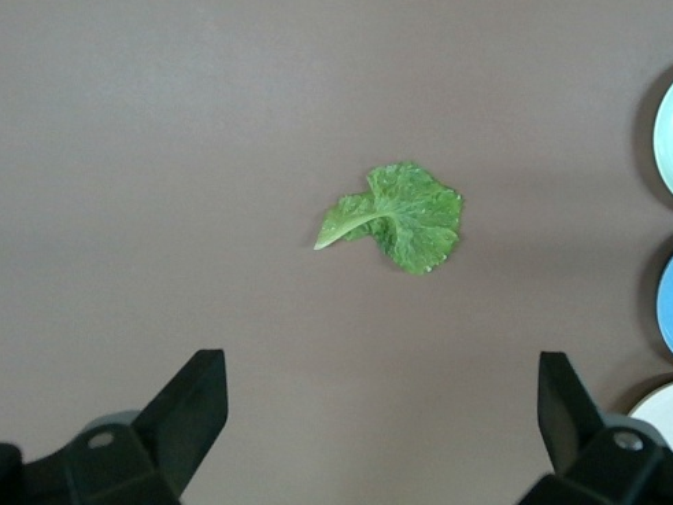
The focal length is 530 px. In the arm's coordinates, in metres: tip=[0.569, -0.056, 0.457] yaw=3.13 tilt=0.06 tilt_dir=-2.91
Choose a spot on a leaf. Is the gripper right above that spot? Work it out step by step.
Leaf: pixel (409, 210)
Where the gripper would land: (386, 207)
Gap right in the image ≈ 0.026 m
Gap up in the image ≈ -0.004 m
Image right, in the arm's axes = (cos(yaw), sin(yaw)) = (cos(3.13), sin(3.13)) = (-1.000, 0.012)
Image up, in the arm's axes = (-sin(yaw), cos(yaw)) = (-0.012, -1.000)
Move = gap right × image right + gap up × image up = 0.026 × (-1.000, 0.012) + (-0.004) × (-0.012, -1.000) = (-0.026, 0.004) m
New position = tip + move = (0.569, -0.056) + (-0.026, 0.004) = (0.543, -0.052) m
Length of the move = √((-0.026)² + 0.004²) = 0.026 m
Lined up (within 0.02 m)? 0.026 ≥ 0.02, so no
